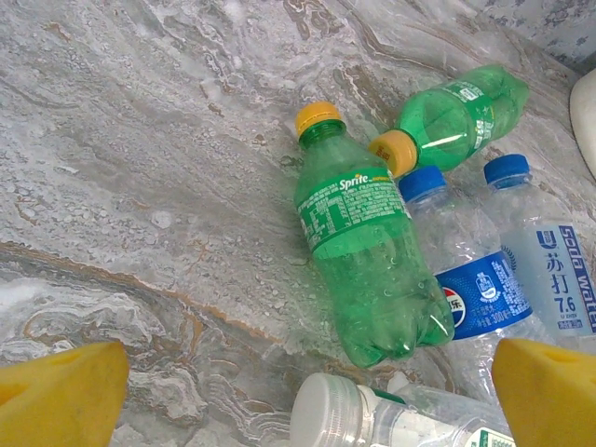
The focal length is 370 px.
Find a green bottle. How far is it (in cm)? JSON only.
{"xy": [392, 309], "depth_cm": 17.6}
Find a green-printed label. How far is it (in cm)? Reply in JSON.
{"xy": [360, 196], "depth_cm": 19.3}
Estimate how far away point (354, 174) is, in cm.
19.7
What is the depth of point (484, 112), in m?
0.256
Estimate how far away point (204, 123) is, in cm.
23.1
